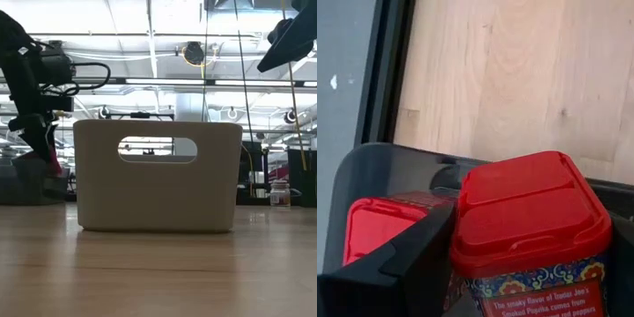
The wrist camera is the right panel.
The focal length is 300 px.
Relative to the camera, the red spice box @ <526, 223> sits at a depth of 82 mm.
